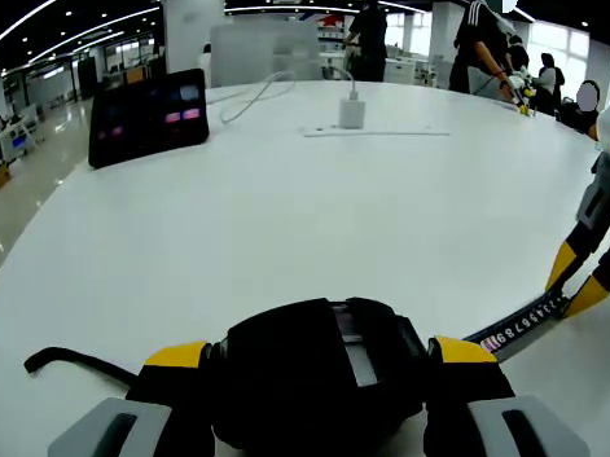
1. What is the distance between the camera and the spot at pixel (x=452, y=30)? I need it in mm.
3827 millimetres
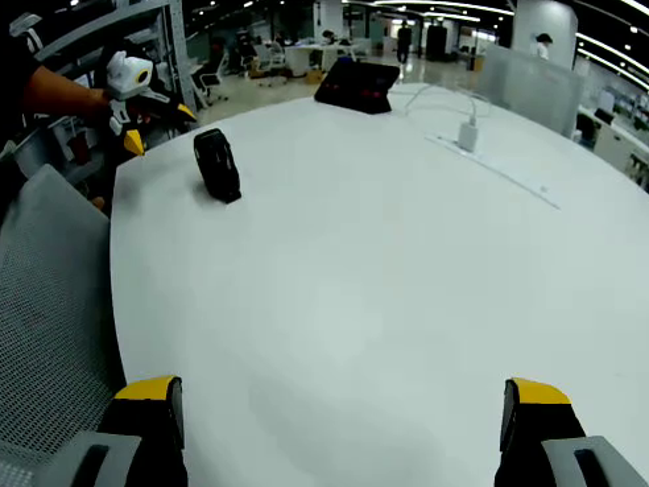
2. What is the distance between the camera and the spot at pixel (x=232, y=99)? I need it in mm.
3347 millimetres
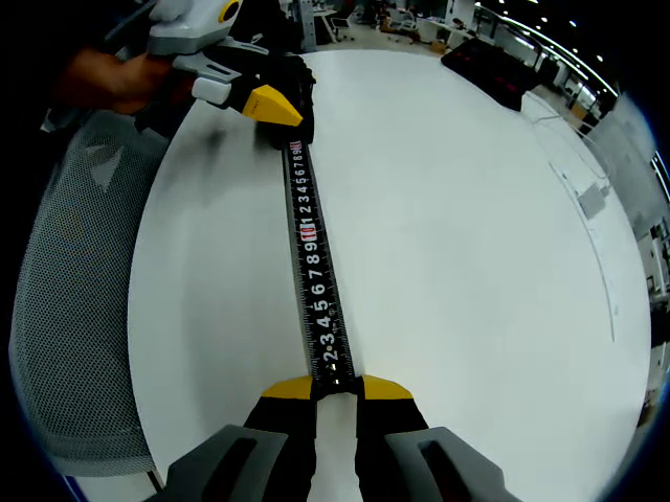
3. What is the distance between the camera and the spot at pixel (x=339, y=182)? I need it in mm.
173 millimetres
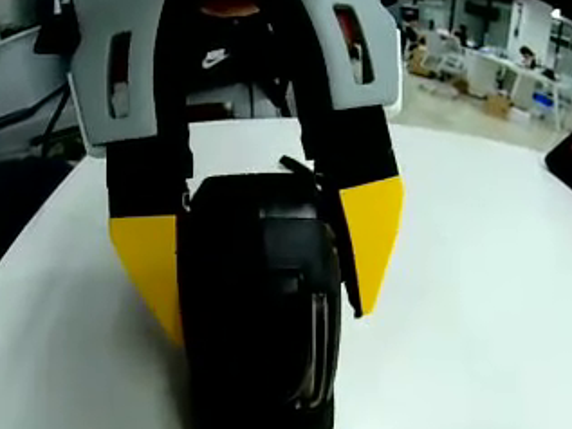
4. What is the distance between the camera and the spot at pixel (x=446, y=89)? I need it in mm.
3782 millimetres
